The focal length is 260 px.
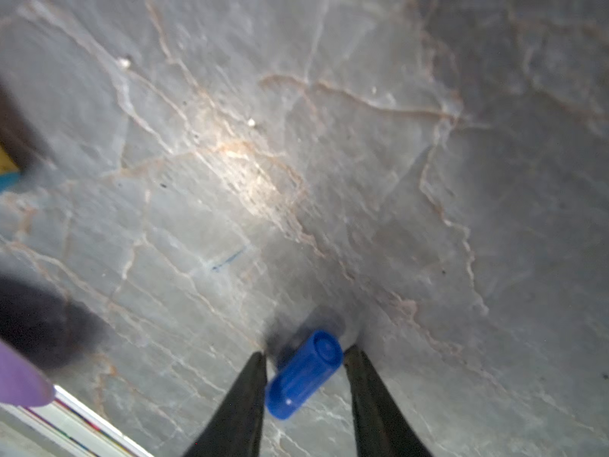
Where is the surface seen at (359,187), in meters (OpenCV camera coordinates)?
(0.015, -0.010, 0.068)

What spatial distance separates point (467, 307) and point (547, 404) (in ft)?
0.174

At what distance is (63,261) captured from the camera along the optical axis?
96 millimetres

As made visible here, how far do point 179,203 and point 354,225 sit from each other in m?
0.053

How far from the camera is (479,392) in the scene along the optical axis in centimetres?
9.5

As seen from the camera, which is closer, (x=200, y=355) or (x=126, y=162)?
(x=126, y=162)

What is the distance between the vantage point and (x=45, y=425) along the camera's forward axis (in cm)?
16.3

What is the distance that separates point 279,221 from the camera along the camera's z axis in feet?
0.249

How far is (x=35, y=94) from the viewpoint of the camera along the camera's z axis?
0.229 ft

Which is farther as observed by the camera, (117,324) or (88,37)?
(117,324)

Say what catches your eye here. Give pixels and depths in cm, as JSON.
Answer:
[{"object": "veined grey table", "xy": [492, 198], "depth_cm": 6.4}]

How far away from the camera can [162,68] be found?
0.062m

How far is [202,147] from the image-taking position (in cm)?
6.9

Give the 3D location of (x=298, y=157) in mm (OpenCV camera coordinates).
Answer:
(-2, -18, 67)

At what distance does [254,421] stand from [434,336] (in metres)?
0.062

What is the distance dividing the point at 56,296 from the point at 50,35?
0.293ft

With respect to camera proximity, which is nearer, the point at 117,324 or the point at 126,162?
the point at 126,162

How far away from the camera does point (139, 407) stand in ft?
0.437
